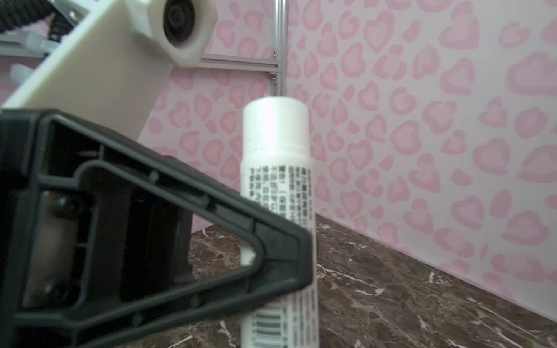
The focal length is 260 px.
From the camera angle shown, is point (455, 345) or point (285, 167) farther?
point (455, 345)

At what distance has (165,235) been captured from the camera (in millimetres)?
112

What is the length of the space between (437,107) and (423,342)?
41.9cm

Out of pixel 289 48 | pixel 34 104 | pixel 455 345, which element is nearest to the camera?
pixel 34 104

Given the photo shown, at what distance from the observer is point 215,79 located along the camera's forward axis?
0.707 metres

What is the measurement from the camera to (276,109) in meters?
0.084

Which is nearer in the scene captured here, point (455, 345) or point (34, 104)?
point (34, 104)

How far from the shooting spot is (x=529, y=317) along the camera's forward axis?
0.432 meters

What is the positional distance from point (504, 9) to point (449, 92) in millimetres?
137

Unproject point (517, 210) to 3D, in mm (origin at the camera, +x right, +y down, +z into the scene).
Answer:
(439, 64, 472)

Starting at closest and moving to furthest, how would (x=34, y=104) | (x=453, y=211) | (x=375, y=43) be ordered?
(x=34, y=104)
(x=453, y=211)
(x=375, y=43)

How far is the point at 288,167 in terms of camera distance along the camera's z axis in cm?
7.9

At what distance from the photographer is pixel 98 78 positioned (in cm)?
10.4

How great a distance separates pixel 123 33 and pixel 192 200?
0.249 ft

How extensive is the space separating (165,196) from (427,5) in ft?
2.146

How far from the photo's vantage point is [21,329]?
6.2cm

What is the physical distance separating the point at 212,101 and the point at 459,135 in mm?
584

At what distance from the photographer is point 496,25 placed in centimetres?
46.8

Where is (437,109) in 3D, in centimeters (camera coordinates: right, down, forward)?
(32.9, -12.2, 54.6)

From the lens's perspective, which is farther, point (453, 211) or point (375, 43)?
point (375, 43)

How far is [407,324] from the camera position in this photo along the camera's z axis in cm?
41.1

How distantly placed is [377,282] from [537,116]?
38.3 centimetres

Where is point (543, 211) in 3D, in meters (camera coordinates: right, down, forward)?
(0.462, 0.062, 0.448)
